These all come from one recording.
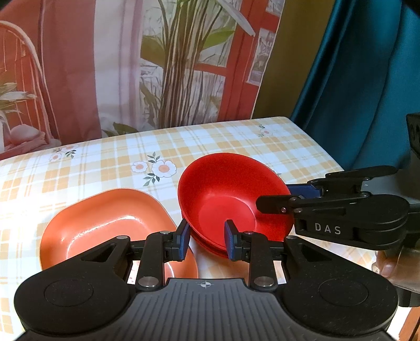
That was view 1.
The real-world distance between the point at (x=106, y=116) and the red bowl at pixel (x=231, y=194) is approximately 13.5 inches.
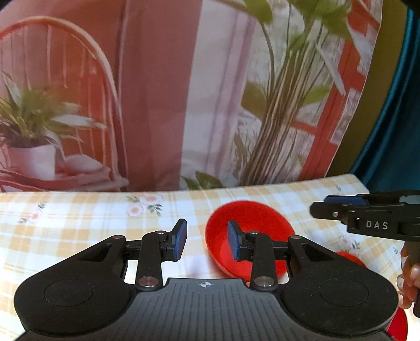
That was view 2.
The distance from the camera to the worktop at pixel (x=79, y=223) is 10.0 inches.
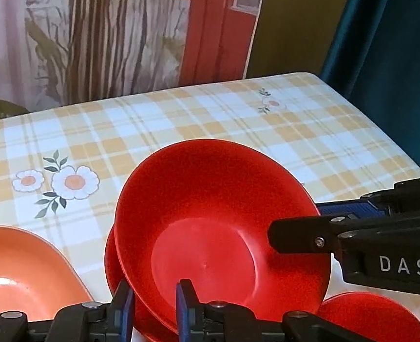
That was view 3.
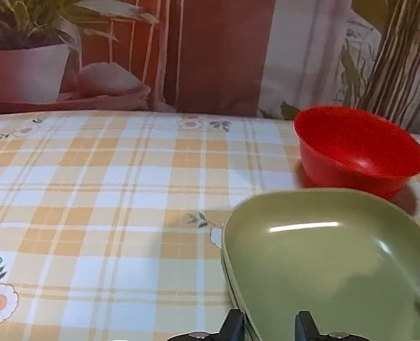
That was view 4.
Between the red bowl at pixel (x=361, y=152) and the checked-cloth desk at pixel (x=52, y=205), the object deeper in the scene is the red bowl.
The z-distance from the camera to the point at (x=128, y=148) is 14.1 inches.
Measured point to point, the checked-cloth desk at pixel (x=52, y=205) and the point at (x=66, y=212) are 0.7 inches apart.
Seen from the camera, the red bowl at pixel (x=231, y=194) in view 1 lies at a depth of 9.0 inches.
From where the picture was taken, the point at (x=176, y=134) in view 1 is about 15.3 inches away.
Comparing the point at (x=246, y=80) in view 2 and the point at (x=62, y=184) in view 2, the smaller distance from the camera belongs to the point at (x=246, y=80) in view 2.
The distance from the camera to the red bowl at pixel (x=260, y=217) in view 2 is 10.5 inches.
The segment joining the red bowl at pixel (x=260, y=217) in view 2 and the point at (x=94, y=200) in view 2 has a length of 10.7 inches.
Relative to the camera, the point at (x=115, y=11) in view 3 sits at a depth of 15.2 inches.
